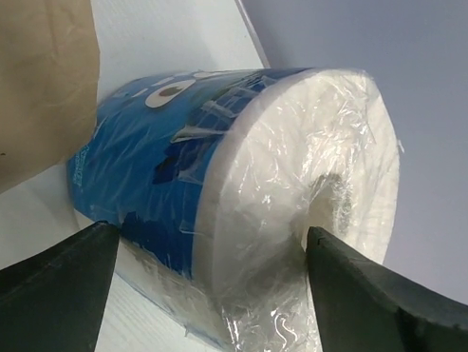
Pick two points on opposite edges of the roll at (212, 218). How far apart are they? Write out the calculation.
True size ≈ 12.4 cm
Edge pixels: (88, 218), (393, 218)
Size in pixels = 393 - 88 = 305 px
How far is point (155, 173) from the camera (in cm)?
13.3
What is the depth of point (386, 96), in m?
0.22
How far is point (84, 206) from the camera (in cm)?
17.0
